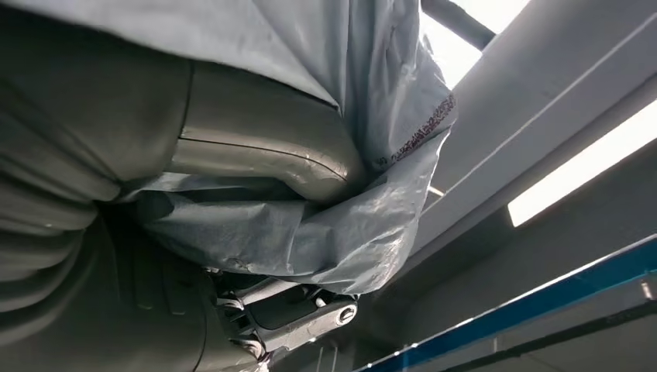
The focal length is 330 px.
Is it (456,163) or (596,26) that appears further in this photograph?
(456,163)

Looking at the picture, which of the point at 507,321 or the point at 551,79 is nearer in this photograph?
the point at 507,321

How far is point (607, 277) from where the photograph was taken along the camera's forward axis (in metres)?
1.253

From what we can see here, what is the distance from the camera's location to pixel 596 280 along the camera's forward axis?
1265mm

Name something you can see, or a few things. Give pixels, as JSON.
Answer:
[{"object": "parcel", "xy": [348, 155]}]

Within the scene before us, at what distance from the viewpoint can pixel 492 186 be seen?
112.10 inches

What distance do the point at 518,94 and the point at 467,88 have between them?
1.141ft

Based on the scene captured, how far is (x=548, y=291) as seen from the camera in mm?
1340

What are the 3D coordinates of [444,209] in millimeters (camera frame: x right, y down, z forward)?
(1104, 182, 3159)

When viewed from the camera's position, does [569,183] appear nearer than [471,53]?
Yes

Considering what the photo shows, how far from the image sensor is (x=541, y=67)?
2209 mm

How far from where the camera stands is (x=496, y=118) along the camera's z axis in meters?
2.502

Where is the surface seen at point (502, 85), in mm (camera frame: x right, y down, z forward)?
(1239, -744, 2351)

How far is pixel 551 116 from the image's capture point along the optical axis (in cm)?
237.4

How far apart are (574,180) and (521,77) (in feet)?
3.254

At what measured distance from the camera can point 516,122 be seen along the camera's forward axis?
2466mm

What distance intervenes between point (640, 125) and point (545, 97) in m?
0.942

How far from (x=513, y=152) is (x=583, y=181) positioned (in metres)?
1.085
